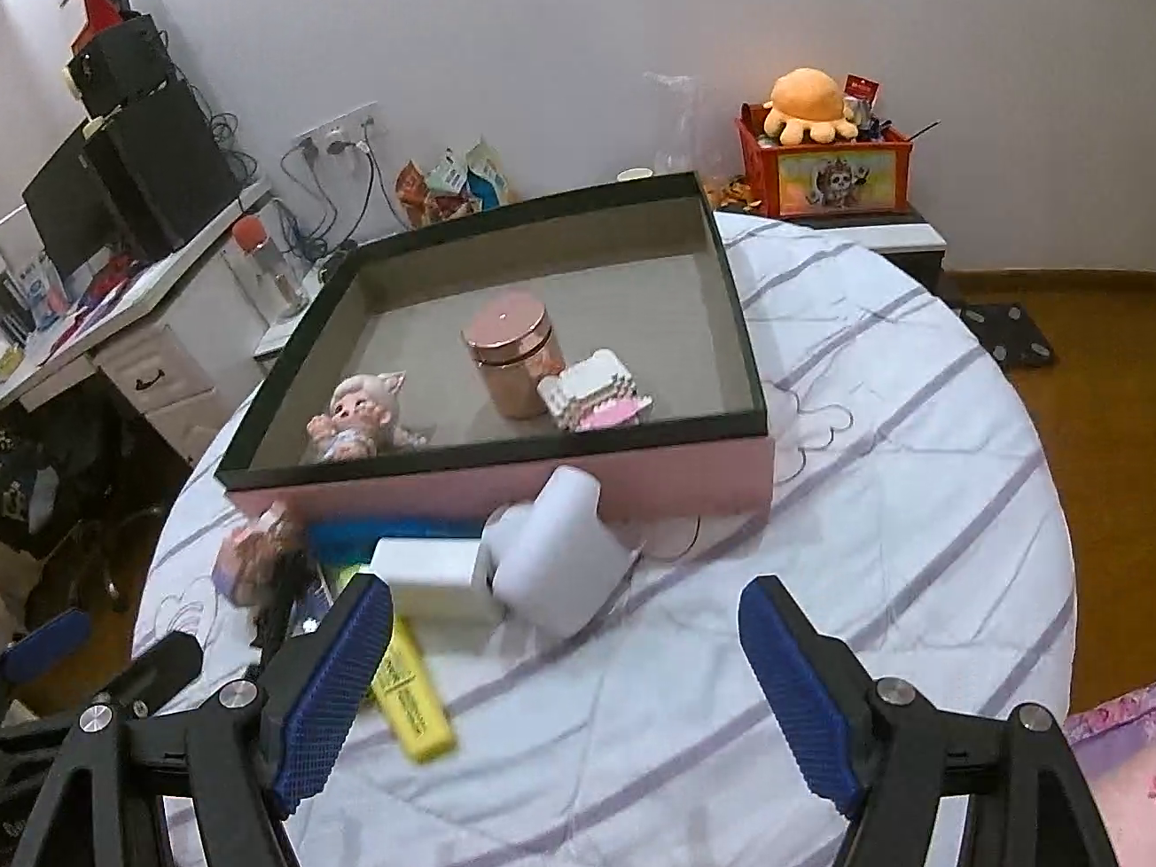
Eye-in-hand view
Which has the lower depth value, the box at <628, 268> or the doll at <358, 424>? The doll
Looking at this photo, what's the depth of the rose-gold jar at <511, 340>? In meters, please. 0.262m
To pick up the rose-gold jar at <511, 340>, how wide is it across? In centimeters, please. 4.3cm
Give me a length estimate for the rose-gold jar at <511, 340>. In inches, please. 2.6in
